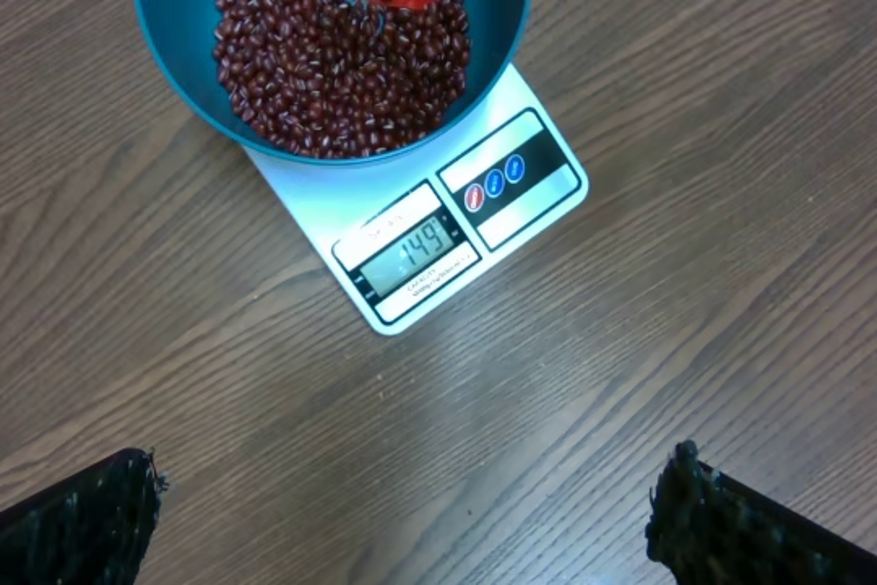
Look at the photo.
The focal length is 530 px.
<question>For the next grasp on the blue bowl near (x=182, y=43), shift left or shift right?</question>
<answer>Left</answer>
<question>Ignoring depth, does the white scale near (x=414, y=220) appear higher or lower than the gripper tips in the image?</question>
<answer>Higher</answer>
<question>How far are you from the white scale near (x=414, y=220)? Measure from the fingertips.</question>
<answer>218 mm</answer>
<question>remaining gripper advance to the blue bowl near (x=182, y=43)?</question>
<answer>198 mm</answer>
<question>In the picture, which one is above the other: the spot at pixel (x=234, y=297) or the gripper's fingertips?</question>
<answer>The spot at pixel (x=234, y=297)</answer>
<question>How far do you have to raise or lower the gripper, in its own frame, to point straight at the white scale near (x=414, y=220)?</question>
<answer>Down by 22 mm</answer>
